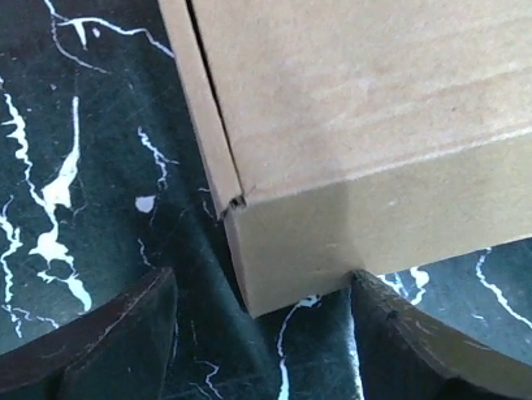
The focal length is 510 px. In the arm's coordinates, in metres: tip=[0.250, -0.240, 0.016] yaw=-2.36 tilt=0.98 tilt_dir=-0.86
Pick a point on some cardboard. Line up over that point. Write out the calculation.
Cardboard: at (425, 82)
Going straight down, the gripper lands at: (260, 284)
Offset right in the picture ≈ 0.032 m
Offset up in the picture ≈ 0.046 m
Picture right, in the arm's axes = (cos(yaw), sin(yaw)) = (cos(-2.36), sin(-2.36)) = (-0.710, -0.704)
Picture up, in the arm's axes = (-sin(yaw), cos(yaw)) = (0.704, -0.710)
Move = offset right × picture right + offset up × picture up = 0.032 × (-0.710, -0.704) + 0.046 × (0.704, -0.710) = (0.010, -0.055) m
New position = tip + move = (0.250, -0.240) + (0.010, -0.055) = (0.260, -0.295) m
Distance to move = √(0.010² + (-0.055)²) = 0.056 m
Lined up before moving (within 0.02 m)? 0.056 ≥ 0.02, so no
